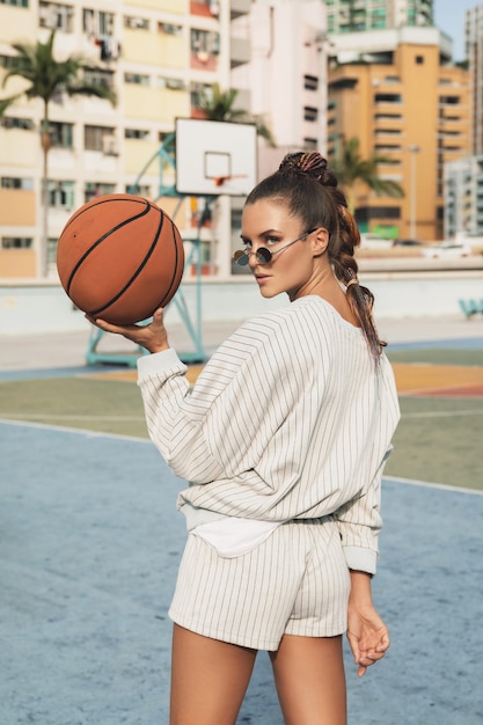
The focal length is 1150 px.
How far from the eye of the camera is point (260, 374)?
2.34m

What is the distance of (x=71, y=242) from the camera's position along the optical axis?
9.02 ft

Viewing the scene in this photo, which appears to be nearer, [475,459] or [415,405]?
[475,459]

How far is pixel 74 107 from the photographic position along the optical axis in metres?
58.8

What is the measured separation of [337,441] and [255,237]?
48cm

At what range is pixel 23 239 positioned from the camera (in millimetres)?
56031

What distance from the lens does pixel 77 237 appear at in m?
2.74

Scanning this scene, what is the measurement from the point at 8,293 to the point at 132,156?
113ft

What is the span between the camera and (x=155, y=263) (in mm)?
2771

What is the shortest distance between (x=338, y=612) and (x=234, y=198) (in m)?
61.9

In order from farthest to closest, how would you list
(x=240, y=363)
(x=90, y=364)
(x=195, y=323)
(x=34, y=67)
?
(x=34, y=67) > (x=195, y=323) > (x=90, y=364) > (x=240, y=363)

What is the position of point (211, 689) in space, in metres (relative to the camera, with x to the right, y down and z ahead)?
(-0.06, 0.68, 2.41)

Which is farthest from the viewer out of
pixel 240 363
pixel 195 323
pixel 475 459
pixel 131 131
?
pixel 131 131

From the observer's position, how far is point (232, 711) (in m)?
2.44

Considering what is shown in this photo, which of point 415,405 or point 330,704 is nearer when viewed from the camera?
point 330,704

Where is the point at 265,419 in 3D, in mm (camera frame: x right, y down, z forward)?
(50, 118, 2383)

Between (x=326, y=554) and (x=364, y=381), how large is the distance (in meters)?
0.39

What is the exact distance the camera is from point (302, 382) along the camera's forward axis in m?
2.37

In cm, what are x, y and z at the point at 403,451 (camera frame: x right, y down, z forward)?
(143, 78, 1018)

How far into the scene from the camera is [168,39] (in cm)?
6334

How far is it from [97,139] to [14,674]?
57561 millimetres

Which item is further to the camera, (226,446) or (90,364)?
(90,364)

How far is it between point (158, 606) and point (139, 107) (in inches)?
2332
